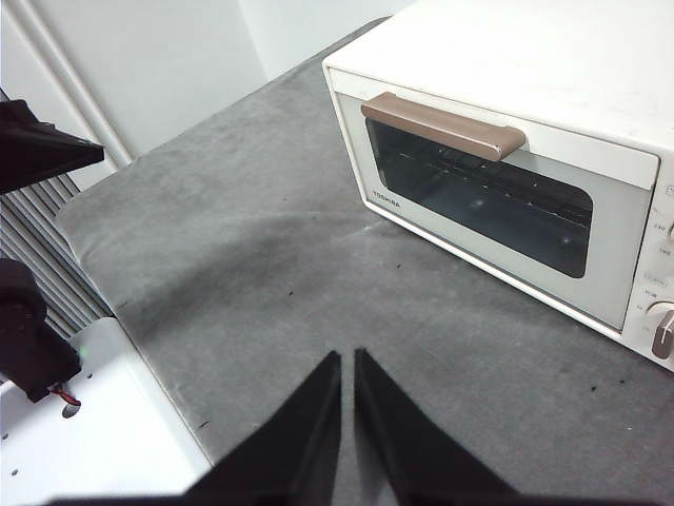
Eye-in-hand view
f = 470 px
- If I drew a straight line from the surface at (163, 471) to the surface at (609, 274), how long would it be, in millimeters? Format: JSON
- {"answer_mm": 385}
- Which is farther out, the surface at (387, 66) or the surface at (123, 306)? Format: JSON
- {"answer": "surface at (123, 306)"}
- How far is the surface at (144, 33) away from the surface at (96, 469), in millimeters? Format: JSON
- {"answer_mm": 1267}
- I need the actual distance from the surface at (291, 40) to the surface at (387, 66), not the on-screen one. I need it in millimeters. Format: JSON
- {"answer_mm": 1083}
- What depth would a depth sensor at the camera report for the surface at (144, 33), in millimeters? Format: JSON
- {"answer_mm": 1338}
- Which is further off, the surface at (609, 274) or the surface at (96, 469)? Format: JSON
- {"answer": "surface at (96, 469)"}
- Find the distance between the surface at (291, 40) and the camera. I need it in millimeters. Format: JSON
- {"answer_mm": 1357}
